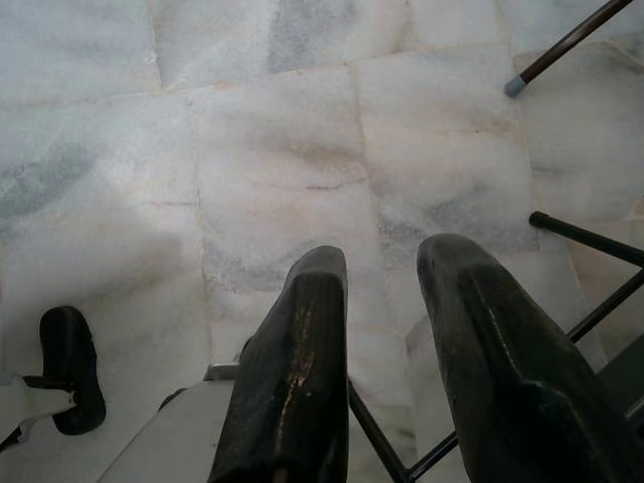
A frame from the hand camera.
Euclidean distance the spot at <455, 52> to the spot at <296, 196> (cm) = 38.0
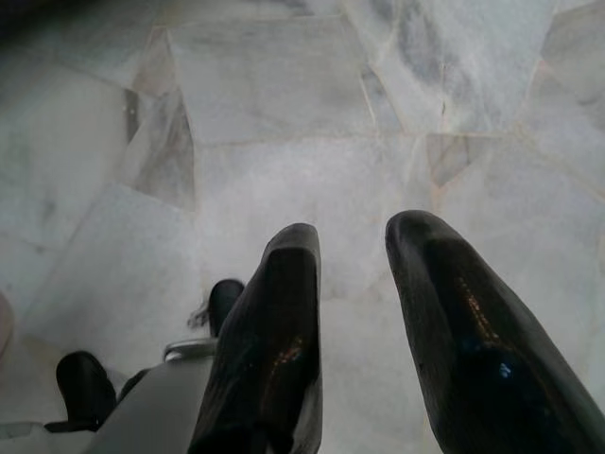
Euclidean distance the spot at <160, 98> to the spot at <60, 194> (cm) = 24.1
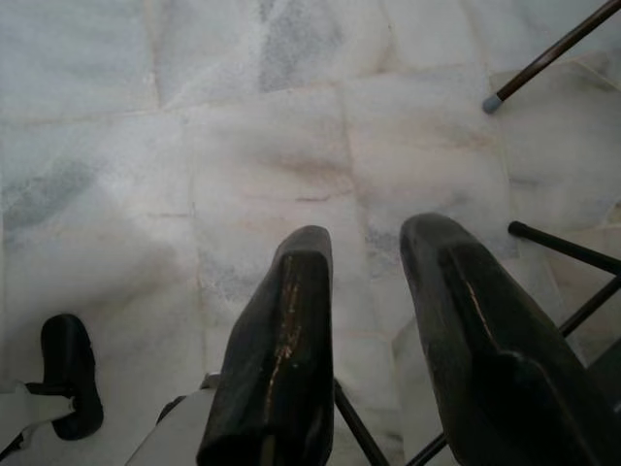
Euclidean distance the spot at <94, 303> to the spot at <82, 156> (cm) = 25.1
